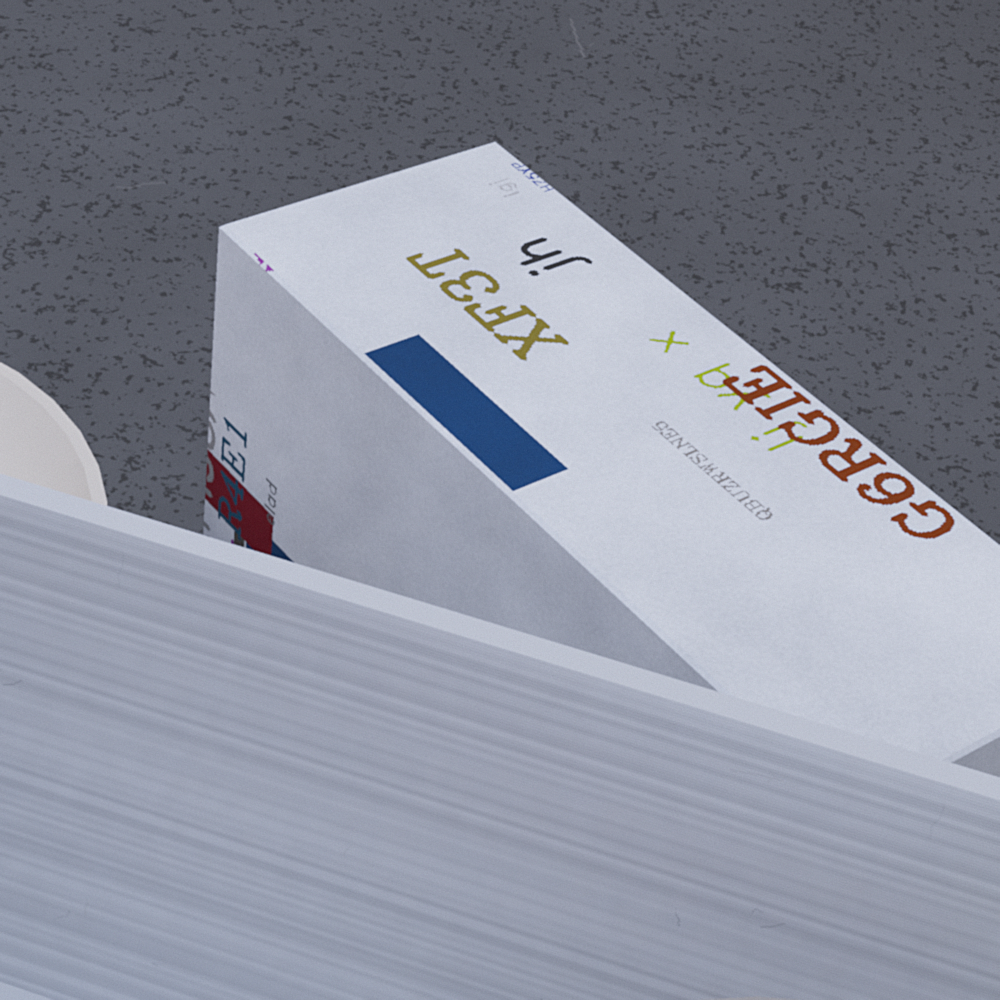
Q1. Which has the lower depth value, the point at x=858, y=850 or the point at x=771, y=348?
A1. The point at x=858, y=850

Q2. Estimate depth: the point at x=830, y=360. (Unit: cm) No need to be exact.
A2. About 64 centimetres

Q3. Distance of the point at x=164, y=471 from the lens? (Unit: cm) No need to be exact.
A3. About 57 centimetres

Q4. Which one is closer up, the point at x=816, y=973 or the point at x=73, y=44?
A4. The point at x=816, y=973

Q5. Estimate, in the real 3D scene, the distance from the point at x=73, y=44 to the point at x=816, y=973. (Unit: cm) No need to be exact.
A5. About 42 centimetres

